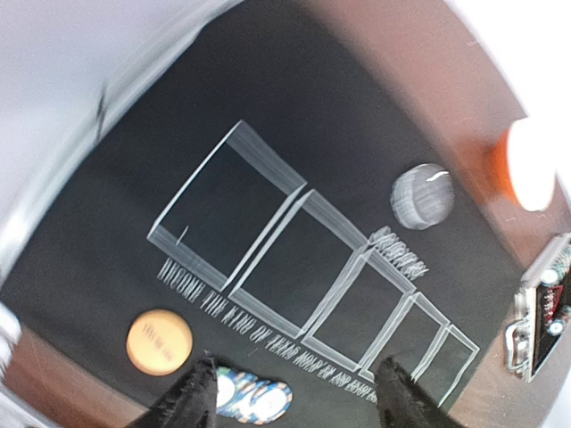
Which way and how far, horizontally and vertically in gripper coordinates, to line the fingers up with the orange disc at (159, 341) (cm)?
left 10.2 cm, then down 7.5 cm
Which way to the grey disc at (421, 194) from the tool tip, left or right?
right
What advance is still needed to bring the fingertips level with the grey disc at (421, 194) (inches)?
7.7 in
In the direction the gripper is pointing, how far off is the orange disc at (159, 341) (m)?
0.075 m
